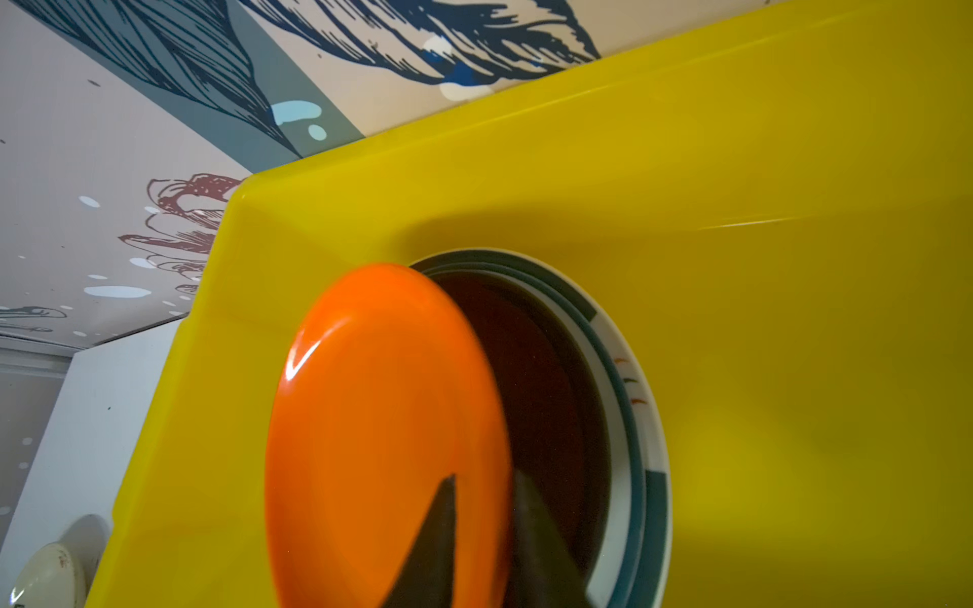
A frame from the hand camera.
(1) Which direction, left or right, aligns the end effector with the yellow plastic bin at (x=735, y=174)?
Solution: right
(2) Looking down the gripper's axis, how far ahead of the tips is the yellow plastic bin, in centimeters? Number only.
Solution: 7.9
(3) Given the wrist camera frame, should the end effector be moved up or down to point directly at the yellow plastic bin?
Solution: up
